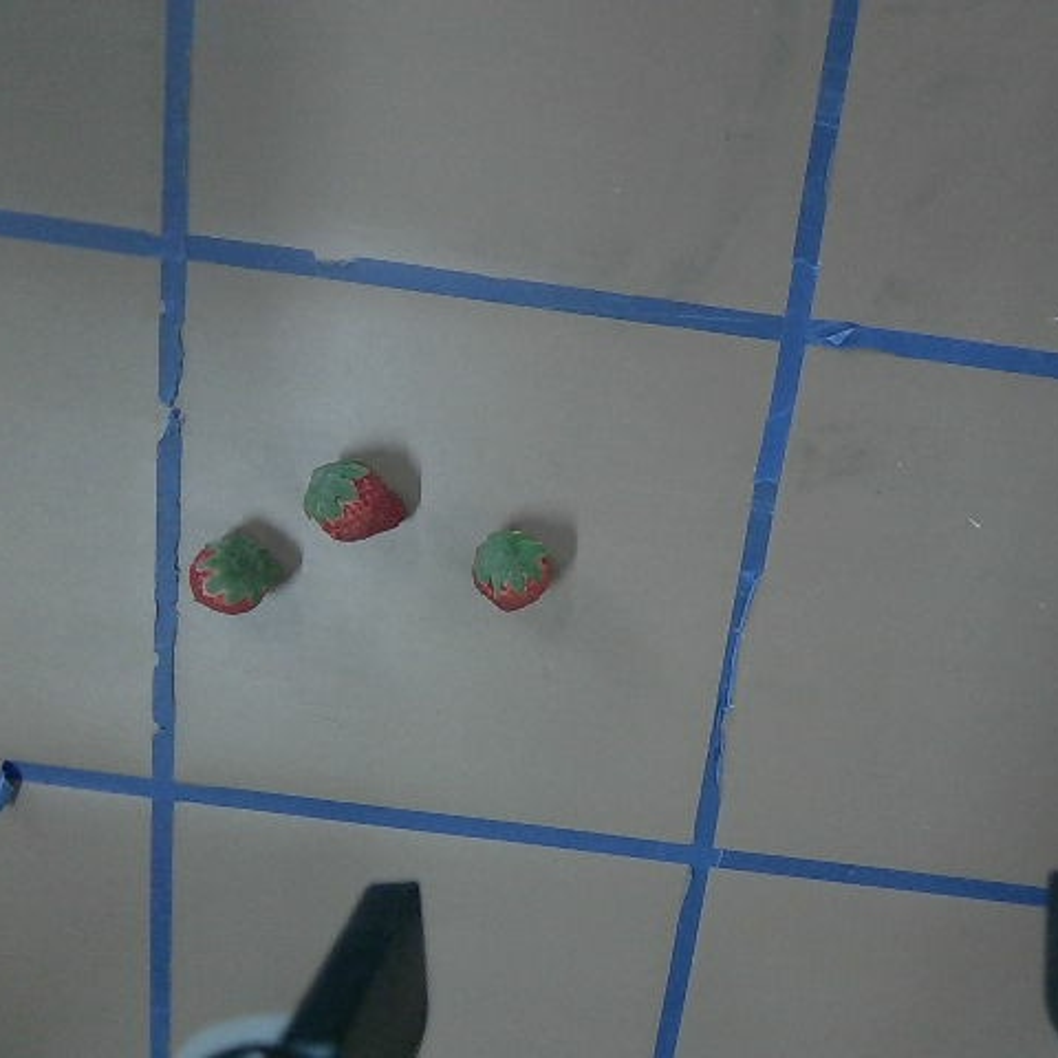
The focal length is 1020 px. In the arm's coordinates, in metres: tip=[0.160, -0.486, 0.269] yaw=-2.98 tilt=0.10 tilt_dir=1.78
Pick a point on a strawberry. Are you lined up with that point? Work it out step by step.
Strawberry: pixel (351, 501)
Where the gripper would land: (683, 542)
Offset right in the image ~ -0.127 m
Offset up in the image ~ 0.026 m
Image right, in the arm's axes = (cos(yaw), sin(yaw)) = (cos(-2.98), sin(-2.98)) = (-0.987, -0.161)
Image up, in the arm's axes = (-sin(yaw), cos(yaw)) = (0.161, -0.987)
Move = offset right * image right + offset up * image up = -0.127 * (-0.987, -0.161) + 0.026 * (0.161, -0.987) = (0.130, -0.005) m
Target = tip + move = (0.160, -0.486) + (0.130, -0.005) = (0.290, -0.491) m
Length of the move = sqrt(0.130**2 + (-0.005)**2) = 0.130 m
Lined up (within 0.02 m)? 0.130 >= 0.02, so no
